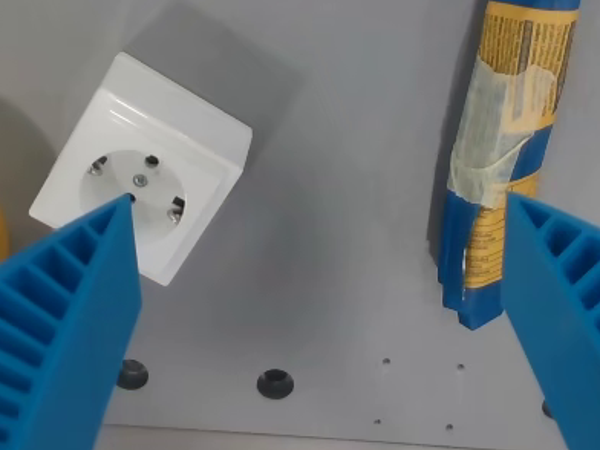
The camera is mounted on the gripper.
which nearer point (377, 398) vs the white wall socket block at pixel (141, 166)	white wall socket block at pixel (141, 166)
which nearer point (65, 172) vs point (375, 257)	point (65, 172)
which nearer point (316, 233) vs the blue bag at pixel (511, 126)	blue bag at pixel (511, 126)
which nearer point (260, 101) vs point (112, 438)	point (260, 101)
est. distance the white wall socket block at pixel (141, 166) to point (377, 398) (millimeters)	175
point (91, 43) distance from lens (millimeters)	377
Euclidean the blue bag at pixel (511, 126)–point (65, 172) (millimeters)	172
